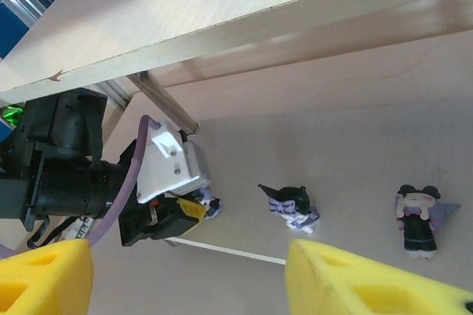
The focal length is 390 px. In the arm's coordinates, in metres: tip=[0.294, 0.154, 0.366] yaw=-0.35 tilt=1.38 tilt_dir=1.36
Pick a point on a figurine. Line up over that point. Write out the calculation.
Figurine: at (289, 203)
Spot straight below the gripper: (213, 278)
Error right in the picture ≈ -0.043 m (measured in the arm's xy plane; from this camera angle, the point appears right of the landing spot)
Error up in the picture ≈ 0.188 m
Picture right, in the arm's axes = (cos(yaw), sin(yaw)) = (cos(-0.35), sin(-0.35)) = (0.939, -0.343)
Picture up, in the arm's axes = (-sin(yaw), cos(yaw)) = (0.343, 0.939)
Move = error right × picture right + error up × picture up = -0.043 × (0.939, -0.343) + 0.188 × (0.343, 0.939) = (0.024, 0.191) m
Goal = tip + move = (0.294, 0.154) + (0.024, 0.191) = (0.318, 0.345) m
Length of the move = √(0.024² + 0.191²) = 0.193 m
Already lined up (within 0.02 m)? 0.193 ≥ 0.02, so no
